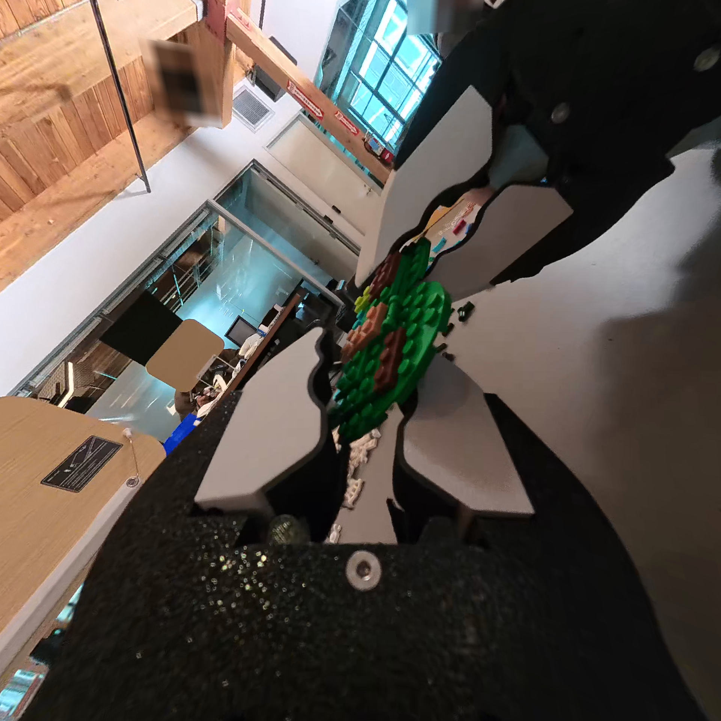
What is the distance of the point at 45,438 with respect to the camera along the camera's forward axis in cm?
36.1

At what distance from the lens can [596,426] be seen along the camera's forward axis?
140 mm

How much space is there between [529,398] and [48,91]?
12.093 feet

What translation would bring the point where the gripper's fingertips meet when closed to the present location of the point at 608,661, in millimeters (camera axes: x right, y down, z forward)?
(33, 51, -102)

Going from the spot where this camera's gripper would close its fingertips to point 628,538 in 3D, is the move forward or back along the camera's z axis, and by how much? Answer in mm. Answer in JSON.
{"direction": "back", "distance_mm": 35}

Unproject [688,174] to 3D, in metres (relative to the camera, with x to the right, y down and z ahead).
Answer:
(0.198, -0.112, 0.182)

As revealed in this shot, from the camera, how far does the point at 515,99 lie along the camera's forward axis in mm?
118

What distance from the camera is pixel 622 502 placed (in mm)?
116

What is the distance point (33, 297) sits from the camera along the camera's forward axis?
296.3 centimetres

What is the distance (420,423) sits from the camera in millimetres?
82

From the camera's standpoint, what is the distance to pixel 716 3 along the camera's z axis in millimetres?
94

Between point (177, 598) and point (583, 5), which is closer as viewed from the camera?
point (177, 598)

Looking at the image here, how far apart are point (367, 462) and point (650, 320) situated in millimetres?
227

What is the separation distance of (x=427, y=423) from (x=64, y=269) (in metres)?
4.395

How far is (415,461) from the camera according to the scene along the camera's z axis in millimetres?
72

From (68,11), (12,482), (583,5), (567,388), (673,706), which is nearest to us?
(673,706)

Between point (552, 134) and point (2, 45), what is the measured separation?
3840 millimetres

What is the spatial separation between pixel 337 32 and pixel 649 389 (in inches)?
239.29

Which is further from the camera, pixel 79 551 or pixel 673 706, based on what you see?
pixel 79 551

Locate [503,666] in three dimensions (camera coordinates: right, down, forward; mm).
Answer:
(19, 41, 40)

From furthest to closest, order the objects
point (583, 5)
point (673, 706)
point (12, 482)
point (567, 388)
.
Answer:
point (12, 482) → point (567, 388) → point (583, 5) → point (673, 706)

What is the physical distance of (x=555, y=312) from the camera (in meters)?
0.204

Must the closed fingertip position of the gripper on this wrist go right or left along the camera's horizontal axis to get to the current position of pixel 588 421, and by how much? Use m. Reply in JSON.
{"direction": "right", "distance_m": 0.108}

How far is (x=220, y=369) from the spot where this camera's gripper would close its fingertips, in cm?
183.8

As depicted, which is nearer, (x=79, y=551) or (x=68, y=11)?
(x=79, y=551)

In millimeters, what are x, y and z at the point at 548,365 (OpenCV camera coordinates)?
(114, 3, 183)

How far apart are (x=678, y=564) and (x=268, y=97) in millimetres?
5987
